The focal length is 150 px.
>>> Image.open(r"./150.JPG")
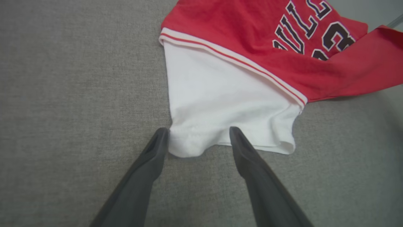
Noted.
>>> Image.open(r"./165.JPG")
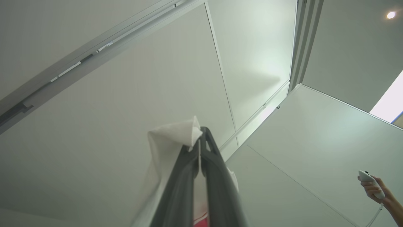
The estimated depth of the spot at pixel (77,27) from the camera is 42.0 centimeters.
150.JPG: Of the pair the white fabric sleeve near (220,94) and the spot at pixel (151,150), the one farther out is the white fabric sleeve near (220,94).
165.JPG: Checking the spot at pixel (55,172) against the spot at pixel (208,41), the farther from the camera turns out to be the spot at pixel (208,41).
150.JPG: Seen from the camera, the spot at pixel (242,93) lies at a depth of 14.4 centimeters.
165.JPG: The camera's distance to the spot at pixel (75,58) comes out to 45.5 centimeters.
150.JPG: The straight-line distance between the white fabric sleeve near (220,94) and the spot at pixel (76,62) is 11.6 centimeters.
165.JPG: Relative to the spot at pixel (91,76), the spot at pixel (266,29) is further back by 41.6 centimeters.
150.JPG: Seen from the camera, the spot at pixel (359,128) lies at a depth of 19.9 centimeters.
